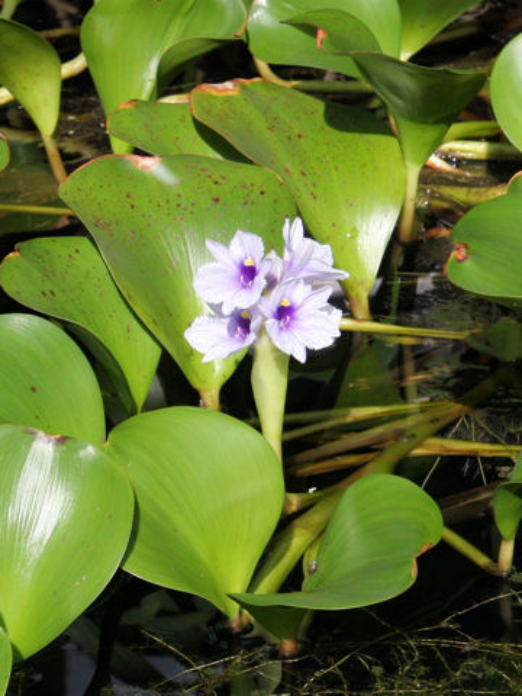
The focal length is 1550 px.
Between the heart-shaped leaf seen at x=174, y=234 and the surface at x=119, y=42, the object deeper in the scene is the surface at x=119, y=42.
The green stem seen at x=400, y=329 has a depth from the camera of 83.5 cm.
Of the surface at x=395, y=431 and the surface at x=229, y=527, the camera is farther from the surface at x=395, y=431.
The surface at x=90, y=267 sits 77.4 cm from the camera.
